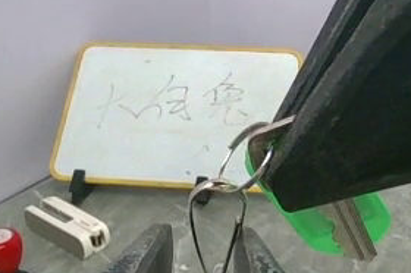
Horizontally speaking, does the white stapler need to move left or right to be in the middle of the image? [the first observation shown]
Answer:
right
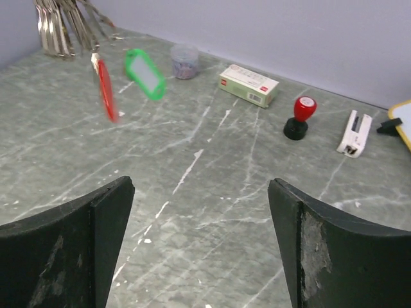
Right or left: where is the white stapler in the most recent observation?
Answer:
right
